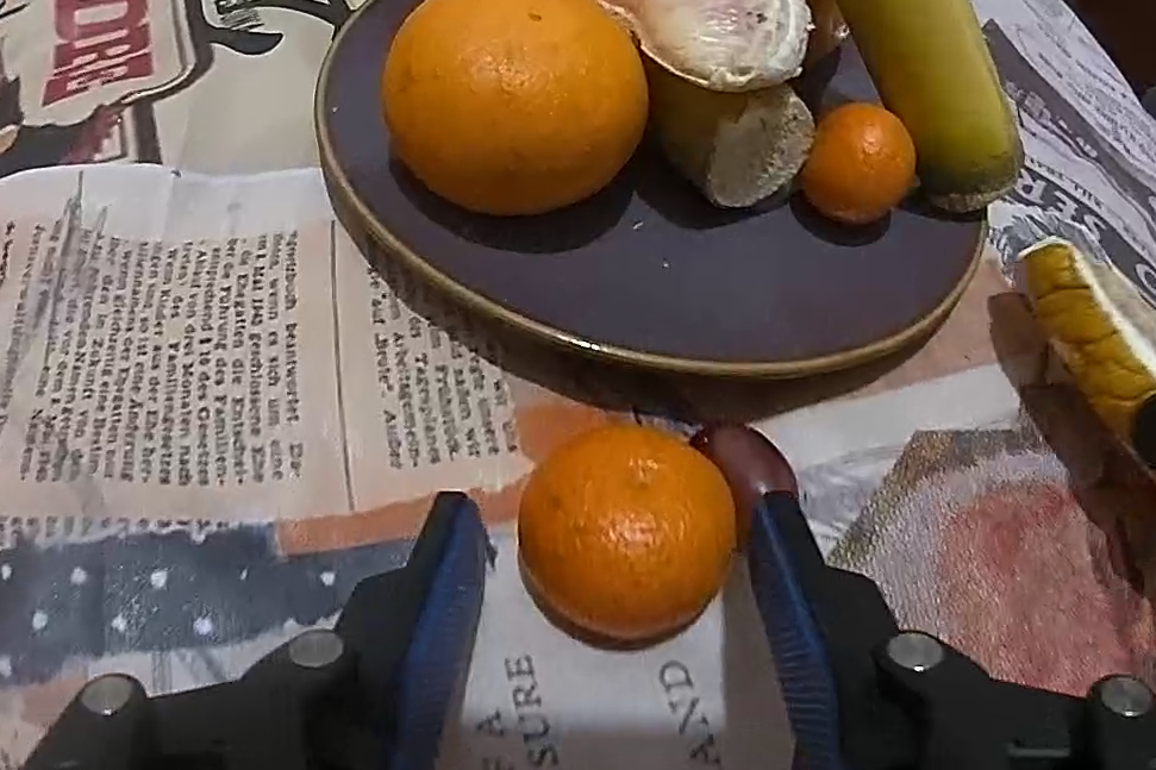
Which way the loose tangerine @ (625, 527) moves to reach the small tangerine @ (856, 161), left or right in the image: right.
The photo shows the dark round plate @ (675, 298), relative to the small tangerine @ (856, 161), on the left.
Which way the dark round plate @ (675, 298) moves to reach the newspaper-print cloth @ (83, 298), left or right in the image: left.
